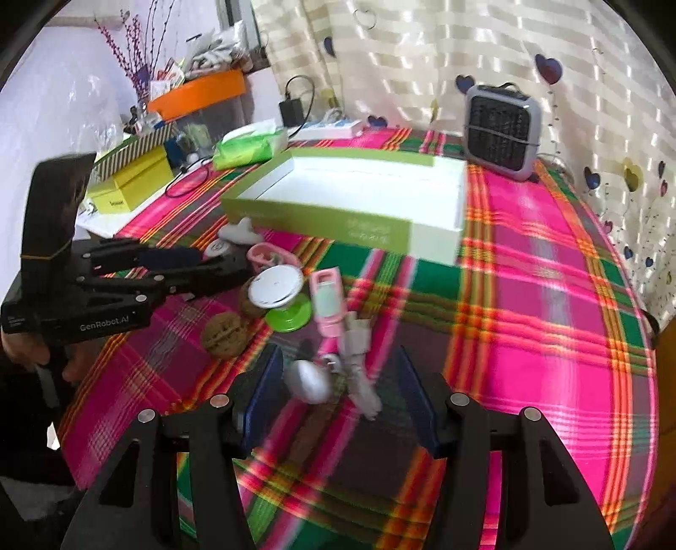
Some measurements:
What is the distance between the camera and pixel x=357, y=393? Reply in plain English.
Estimated at 12.9 cm.
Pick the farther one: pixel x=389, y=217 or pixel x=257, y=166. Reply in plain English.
Pixel x=257, y=166, by depth.
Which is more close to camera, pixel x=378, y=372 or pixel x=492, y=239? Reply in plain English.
It looks like pixel x=378, y=372 is nearer.
